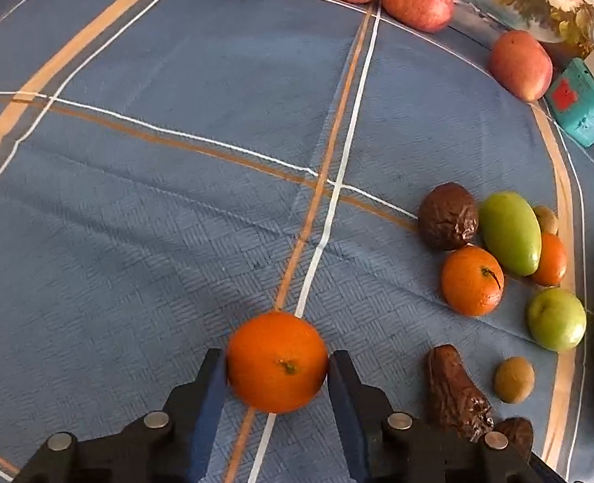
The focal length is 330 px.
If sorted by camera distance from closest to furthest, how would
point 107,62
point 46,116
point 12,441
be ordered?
1. point 12,441
2. point 46,116
3. point 107,62

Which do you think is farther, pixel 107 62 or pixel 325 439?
pixel 107 62

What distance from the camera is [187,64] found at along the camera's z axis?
0.194 metres

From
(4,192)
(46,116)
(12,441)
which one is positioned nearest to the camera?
(12,441)

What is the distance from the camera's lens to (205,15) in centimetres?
22.2

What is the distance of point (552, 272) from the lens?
166 mm

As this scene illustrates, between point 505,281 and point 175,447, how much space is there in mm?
200

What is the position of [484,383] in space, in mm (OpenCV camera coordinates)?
(108, 77, 152)

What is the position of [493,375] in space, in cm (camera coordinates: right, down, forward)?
(11.6, 7.4, 15.5)

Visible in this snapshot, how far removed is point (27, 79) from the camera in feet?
0.556

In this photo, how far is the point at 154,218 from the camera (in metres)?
0.149

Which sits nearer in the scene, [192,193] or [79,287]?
[79,287]

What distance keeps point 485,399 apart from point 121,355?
6.62 inches

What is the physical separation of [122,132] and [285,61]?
122 millimetres

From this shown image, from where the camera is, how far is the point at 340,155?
0.610 feet

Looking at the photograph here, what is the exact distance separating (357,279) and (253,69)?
0.154 metres

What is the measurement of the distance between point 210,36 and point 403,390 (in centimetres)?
26.5

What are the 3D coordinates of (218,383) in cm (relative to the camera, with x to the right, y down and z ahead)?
(-2.4, 4.4, 9.4)

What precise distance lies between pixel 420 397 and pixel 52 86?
0.996ft

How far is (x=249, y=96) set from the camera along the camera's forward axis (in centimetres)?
19.1

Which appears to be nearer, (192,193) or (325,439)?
(325,439)

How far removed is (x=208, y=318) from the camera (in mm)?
137

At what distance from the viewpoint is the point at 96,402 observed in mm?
111
